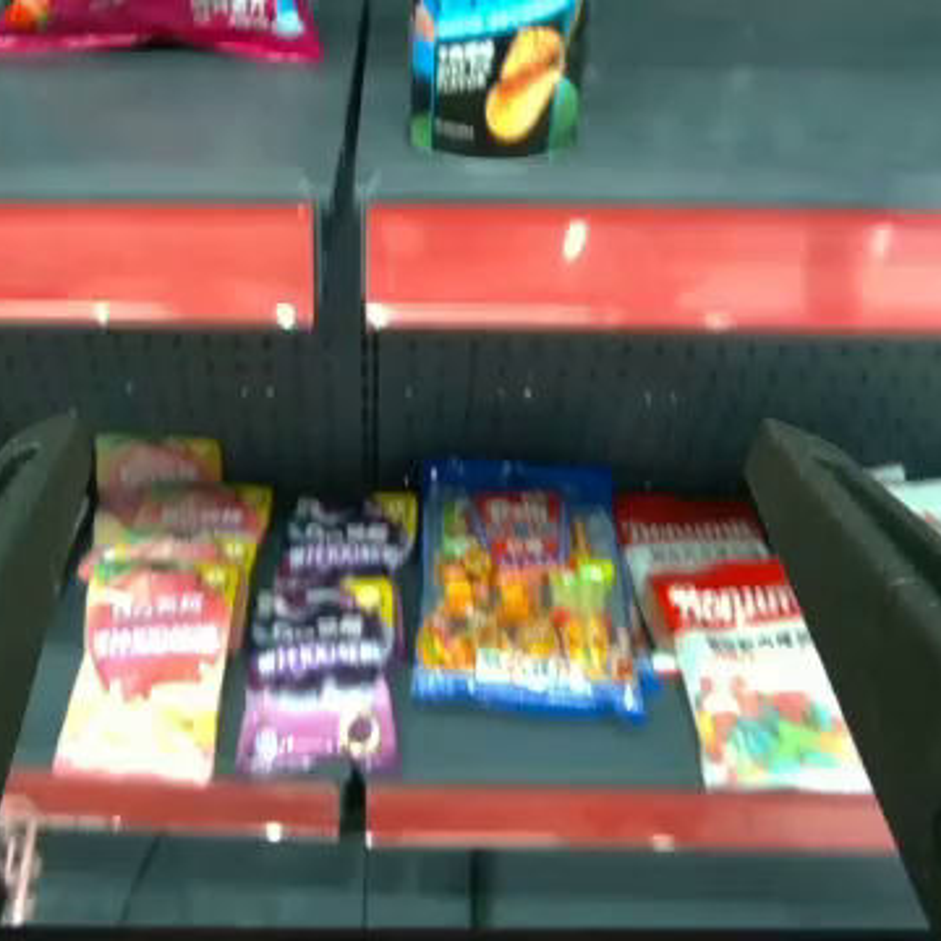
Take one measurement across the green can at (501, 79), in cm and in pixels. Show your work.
Real span ≈ 5.9 cm
Opposite edges: (411, 79), (578, 79)
Span in the image = 578 - 411 = 167 px
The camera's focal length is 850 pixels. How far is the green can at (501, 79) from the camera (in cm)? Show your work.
Depth = focal length × real span / span in the image = 850 × 5.9 / 167 = 30.0 cm
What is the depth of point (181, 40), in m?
0.421
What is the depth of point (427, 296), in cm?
29.2
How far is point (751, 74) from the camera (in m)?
0.374
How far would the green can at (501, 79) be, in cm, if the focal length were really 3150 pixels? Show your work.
Depth = focal length × real span / span in the image = 3150 × 5.9 / 167 = 111.3 cm
